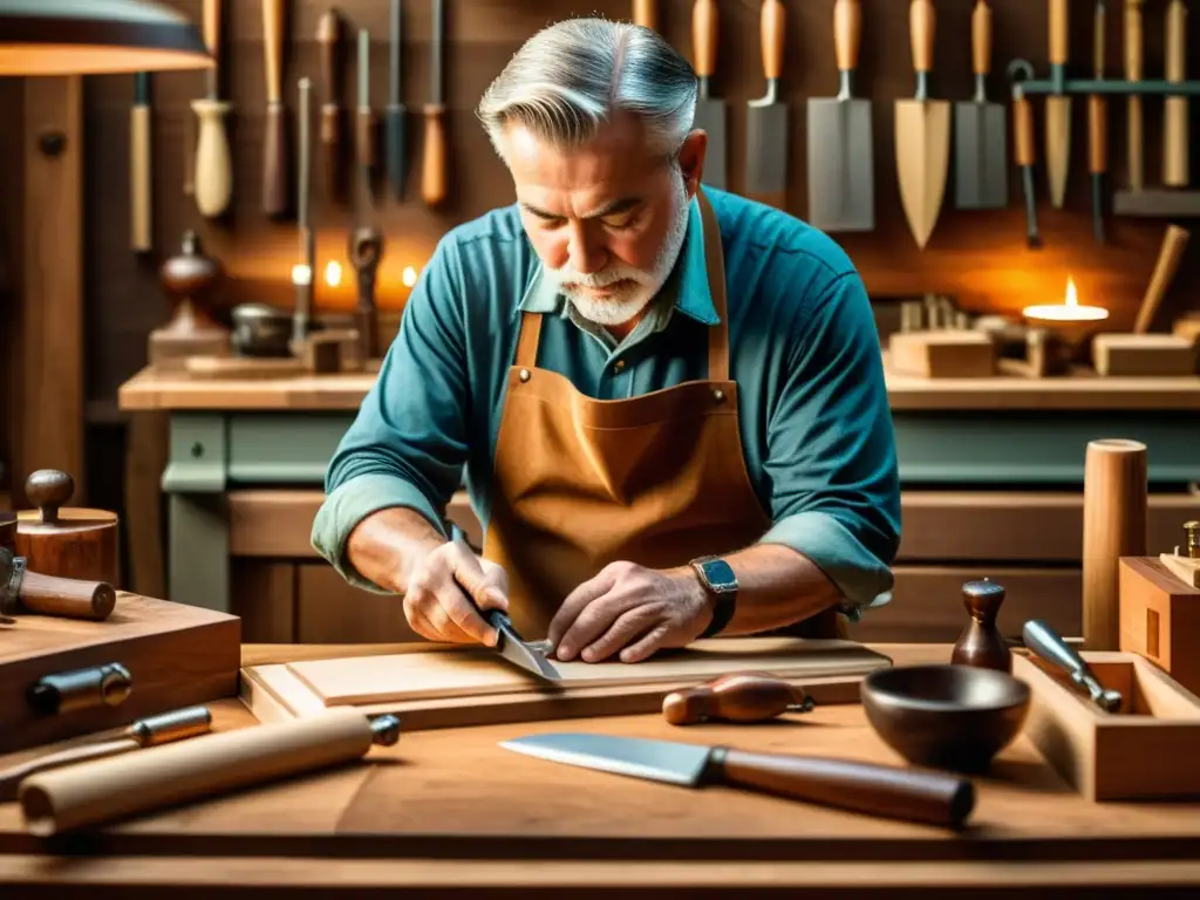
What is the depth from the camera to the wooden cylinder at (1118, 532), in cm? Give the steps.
Edge pixels: (1114, 439), (1114, 650)
Actual span parallel to the image plane ≈ 26.3 cm
Span in pixels = 650 − 439 = 211 px
Focal length ≈ 1680 px
Depth = focal length × actual span / span in pixels = 1680 × 26.3 / 211 = 209.4 cm
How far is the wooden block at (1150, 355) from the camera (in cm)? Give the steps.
Edge pixels: (1092, 355), (1196, 355)
Actual span parallel to the image plane ≈ 25.8 cm
Span in pixels = 1196 − 1092 = 104 px
Depth = focal length × actual span / span in pixels = 1680 × 25.8 / 104 = 416.8 cm
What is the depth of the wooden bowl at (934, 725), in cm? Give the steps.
Edge pixels: (859, 693), (1025, 720)
Actual span parallel to the image plane ≈ 15.7 cm
Span in pixels = √((1025 − 859)² + (720 − 693)²) = 168 px
Depth = focal length × actual span / span in pixels = 1680 × 15.7 / 168 = 157.0 cm
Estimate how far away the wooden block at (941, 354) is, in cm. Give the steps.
Edge pixels: (885, 355), (995, 353)
Actual span parallel to the image plane ≈ 26.7 cm
Span in pixels = √((995 − 885)² + (355 − 353)²) = 110 px
Depth = focal length × actual span / span in pixels = 1680 × 26.7 / 110 = 407.8 cm
